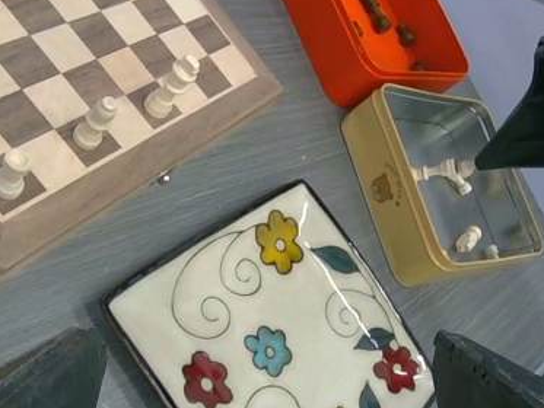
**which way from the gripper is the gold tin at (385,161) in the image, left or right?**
right

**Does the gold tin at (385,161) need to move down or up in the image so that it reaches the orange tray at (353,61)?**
up

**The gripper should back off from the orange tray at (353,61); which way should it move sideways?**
left

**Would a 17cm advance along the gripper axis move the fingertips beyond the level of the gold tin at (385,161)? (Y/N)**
N.

